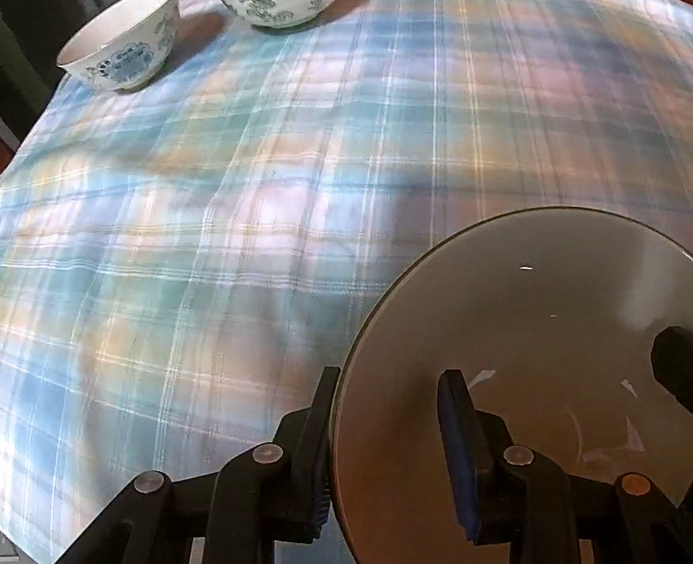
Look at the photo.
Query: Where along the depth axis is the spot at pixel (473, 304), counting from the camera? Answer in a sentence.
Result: It's 114 millimetres away.
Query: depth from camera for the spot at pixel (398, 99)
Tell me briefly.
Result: Roughly 230 millimetres.
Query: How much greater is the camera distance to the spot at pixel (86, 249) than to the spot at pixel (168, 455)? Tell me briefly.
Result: Looks like 61 millimetres.
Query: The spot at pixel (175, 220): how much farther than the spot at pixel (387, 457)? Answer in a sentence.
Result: The spot at pixel (175, 220) is 115 millimetres farther back.
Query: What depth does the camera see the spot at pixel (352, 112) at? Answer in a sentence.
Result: The camera is 230 millimetres from the spot at pixel (352, 112).
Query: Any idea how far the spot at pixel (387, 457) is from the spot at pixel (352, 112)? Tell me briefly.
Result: Somewhere around 201 millimetres.
